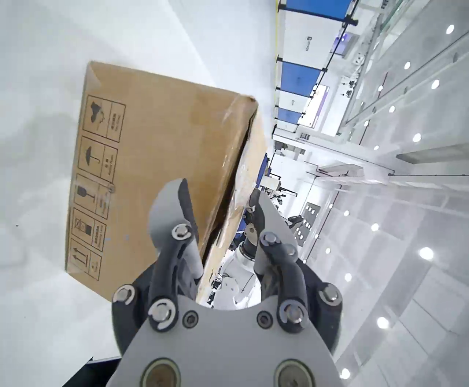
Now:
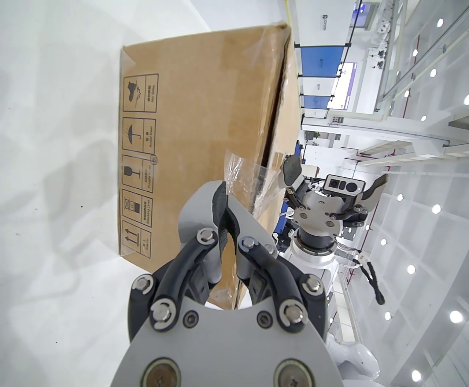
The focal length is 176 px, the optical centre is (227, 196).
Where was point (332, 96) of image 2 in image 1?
[303, 114]
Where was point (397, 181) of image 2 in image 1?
[345, 198]
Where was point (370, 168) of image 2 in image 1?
[325, 184]
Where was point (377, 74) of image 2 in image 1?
[344, 101]
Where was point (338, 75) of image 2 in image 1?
[311, 96]
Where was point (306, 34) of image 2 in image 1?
[290, 51]
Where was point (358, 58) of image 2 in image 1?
[332, 83]
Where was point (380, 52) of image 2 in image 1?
[351, 82]
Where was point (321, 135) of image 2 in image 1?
[289, 147]
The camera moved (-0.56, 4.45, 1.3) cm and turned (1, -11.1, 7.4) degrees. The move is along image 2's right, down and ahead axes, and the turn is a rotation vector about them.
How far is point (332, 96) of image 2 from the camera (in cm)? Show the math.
Same point in image 1: (303, 114)
Lens distortion: too large to triangulate
Estimated depth: about 484.2 cm
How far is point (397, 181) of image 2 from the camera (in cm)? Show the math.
Same point in image 1: (345, 198)
Lens distortion: too large to triangulate
Estimated depth: about 570.2 cm
